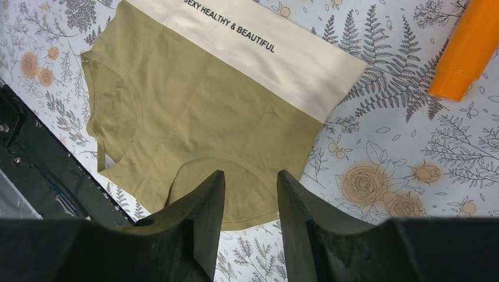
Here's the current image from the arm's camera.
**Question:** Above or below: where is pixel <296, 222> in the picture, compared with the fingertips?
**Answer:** Below

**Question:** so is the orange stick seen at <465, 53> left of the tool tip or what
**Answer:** Nope

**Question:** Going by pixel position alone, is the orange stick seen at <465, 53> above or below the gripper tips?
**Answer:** Above

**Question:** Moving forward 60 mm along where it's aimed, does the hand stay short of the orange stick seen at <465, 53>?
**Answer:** Yep

